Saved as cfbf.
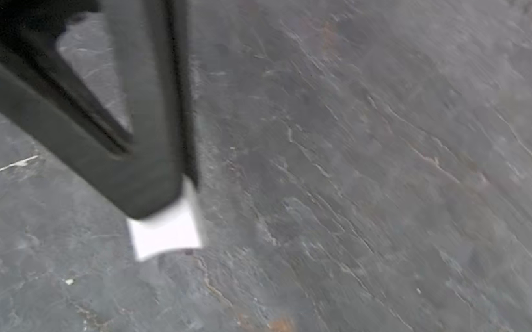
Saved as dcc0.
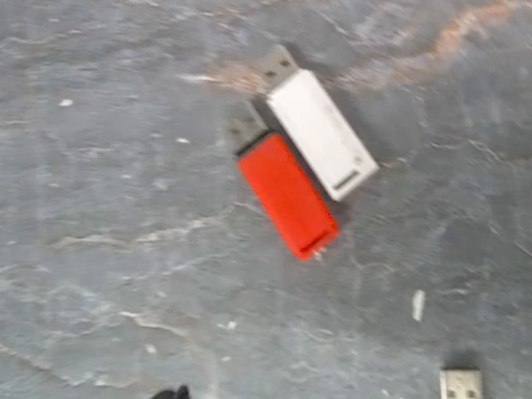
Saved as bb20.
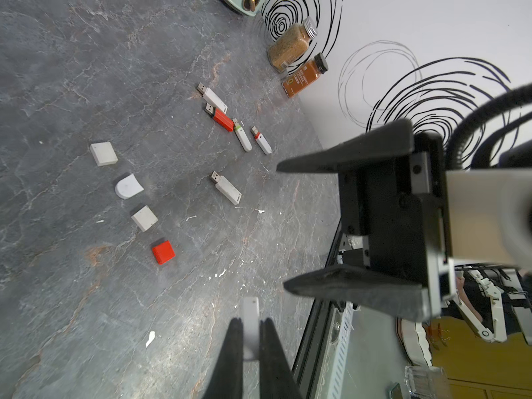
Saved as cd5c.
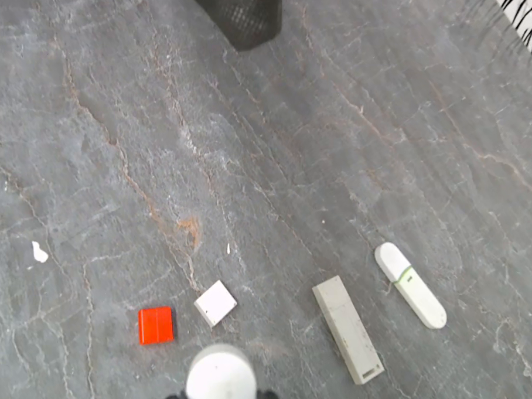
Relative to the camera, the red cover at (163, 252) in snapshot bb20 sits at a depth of 8.3 inches.
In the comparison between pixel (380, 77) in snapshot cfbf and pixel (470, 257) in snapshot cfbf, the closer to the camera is pixel (470, 257) in snapshot cfbf.
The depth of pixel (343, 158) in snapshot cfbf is 12.6 inches.
